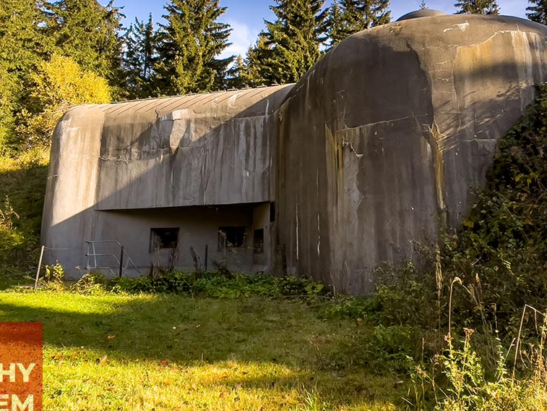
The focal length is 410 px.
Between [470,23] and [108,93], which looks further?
[108,93]

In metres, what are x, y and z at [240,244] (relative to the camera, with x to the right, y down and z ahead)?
(-0.90, 1.06, 12.27)

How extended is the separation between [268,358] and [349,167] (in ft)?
12.4

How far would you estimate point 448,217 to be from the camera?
609cm

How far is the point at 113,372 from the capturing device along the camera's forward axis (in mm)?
3844

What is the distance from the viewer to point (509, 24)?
255 inches

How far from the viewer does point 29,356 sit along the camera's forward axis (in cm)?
419

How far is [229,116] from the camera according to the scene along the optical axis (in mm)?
11204

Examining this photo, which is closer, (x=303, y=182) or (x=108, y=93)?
(x=303, y=182)

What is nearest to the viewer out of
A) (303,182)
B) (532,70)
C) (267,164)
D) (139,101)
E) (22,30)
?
(532,70)

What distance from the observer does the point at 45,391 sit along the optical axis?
3.36 m

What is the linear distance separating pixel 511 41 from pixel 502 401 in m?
6.22

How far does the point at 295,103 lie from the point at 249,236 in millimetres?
4483

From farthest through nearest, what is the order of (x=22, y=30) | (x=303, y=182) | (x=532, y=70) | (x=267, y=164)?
1. (x=22, y=30)
2. (x=267, y=164)
3. (x=303, y=182)
4. (x=532, y=70)

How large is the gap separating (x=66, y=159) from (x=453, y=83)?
10607 millimetres

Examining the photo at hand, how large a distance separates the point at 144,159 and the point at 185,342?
312 inches

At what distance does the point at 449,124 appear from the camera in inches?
245

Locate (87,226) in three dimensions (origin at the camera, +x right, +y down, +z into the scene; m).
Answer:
(-5.08, 0.52, 11.98)

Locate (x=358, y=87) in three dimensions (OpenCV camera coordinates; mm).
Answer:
(1512, -2098, 7010)

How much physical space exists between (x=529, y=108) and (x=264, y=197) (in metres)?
6.33

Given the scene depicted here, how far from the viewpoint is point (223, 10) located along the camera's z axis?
24.1 metres

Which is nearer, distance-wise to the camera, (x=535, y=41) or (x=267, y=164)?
(x=535, y=41)

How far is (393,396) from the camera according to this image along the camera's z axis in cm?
305
